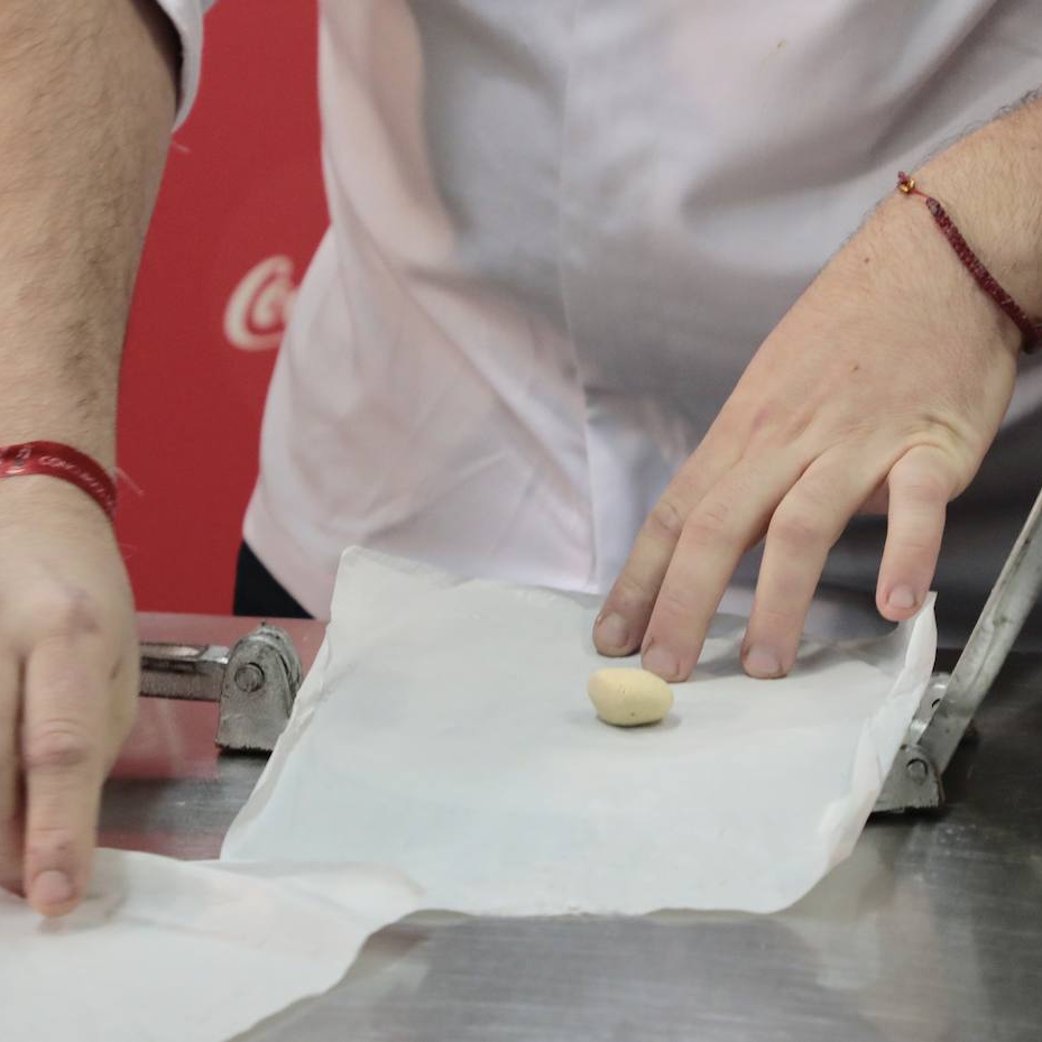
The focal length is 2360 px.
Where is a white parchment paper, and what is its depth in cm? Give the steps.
Pixel: (562, 783)
Endpoints: (278, 746), (883, 771)
Span in the image = √((883 - 278)² + (771 - 746)²) = 606 px
Physical span ≈ 19.7 cm
Distance from the camera = focal length × physical span / span in the image = 2360 × 19.7 / 606 = 76.7 cm
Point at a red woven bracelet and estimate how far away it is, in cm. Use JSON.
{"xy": [15, 468], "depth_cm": 79.0}
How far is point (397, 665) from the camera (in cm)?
84.4
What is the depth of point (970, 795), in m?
0.783
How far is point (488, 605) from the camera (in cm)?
90.5
